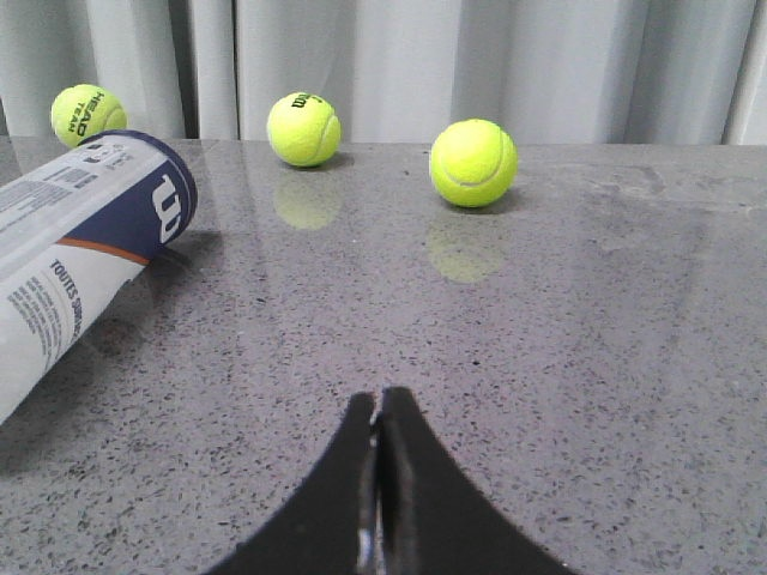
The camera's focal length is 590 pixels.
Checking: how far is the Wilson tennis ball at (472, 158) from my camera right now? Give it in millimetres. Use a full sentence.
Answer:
In camera coordinates, the Wilson tennis ball at (472, 158) has a depth of 433 millimetres.
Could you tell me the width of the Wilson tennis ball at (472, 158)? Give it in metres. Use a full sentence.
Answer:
The Wilson tennis ball at (472, 158) is roughly 0.066 metres across.
